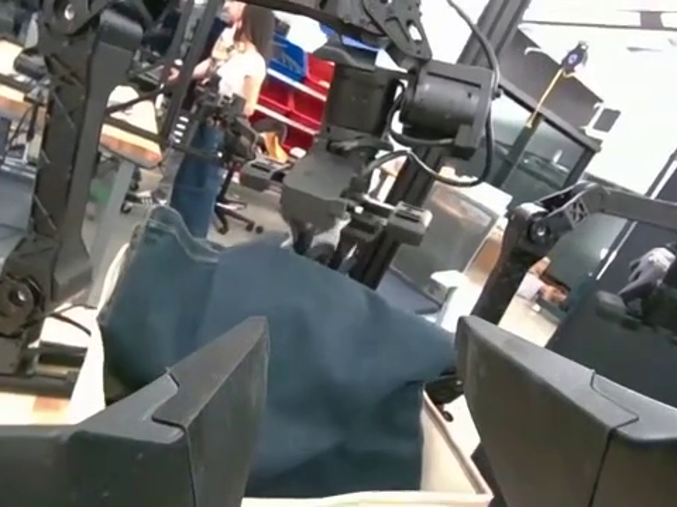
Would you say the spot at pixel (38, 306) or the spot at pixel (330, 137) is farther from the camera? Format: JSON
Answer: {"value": "spot at pixel (38, 306)"}
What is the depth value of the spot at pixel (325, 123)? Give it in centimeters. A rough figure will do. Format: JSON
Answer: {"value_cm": 40}
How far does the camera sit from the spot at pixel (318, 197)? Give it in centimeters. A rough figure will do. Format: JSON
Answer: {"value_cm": 38}
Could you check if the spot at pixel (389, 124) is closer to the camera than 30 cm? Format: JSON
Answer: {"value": false}
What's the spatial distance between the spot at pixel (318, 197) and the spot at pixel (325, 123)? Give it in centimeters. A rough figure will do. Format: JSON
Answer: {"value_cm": 7}
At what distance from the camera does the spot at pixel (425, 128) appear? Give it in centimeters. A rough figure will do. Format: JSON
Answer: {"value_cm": 41}
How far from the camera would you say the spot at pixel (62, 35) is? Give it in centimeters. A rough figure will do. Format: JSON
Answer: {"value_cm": 38}
